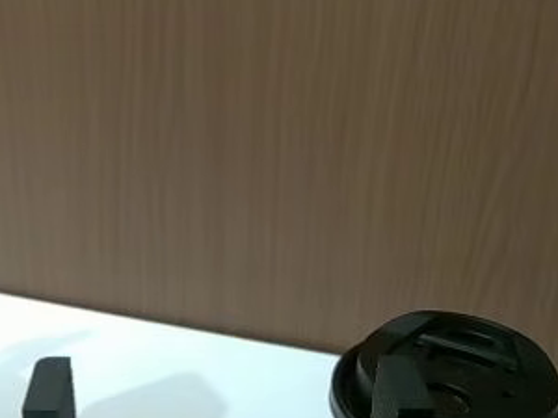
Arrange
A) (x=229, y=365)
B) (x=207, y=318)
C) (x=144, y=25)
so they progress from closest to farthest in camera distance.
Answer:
(x=144, y=25) < (x=229, y=365) < (x=207, y=318)

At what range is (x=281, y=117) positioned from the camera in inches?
17.05

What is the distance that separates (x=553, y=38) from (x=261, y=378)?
0.25 meters

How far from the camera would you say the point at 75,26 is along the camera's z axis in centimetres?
43.6

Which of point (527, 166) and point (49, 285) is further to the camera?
point (49, 285)

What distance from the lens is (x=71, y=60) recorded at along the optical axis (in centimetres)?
44.5

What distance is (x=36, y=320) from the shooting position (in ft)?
1.60

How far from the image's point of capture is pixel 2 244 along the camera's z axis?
19.92 inches

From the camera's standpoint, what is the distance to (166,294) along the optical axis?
1.619 ft

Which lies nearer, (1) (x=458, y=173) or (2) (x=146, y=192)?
(1) (x=458, y=173)

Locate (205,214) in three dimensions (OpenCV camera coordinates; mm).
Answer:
(-48, 4, 466)

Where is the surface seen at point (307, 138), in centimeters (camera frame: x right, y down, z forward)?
(1.6, -4.1, 43.5)

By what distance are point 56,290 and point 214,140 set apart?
0.556 ft

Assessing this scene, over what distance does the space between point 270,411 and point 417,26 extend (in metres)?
0.23

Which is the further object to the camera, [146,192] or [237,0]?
[146,192]

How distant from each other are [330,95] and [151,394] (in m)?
0.20

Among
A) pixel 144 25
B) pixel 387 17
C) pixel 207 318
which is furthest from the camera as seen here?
pixel 207 318

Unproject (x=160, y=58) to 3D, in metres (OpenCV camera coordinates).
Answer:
(-0.071, -0.090, 0.434)

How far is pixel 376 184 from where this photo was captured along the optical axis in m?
0.44

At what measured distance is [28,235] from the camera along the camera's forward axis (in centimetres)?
49.9

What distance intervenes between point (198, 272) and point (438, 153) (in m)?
0.17

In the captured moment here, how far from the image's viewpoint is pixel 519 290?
44.4 cm

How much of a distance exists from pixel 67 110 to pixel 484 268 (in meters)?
0.27
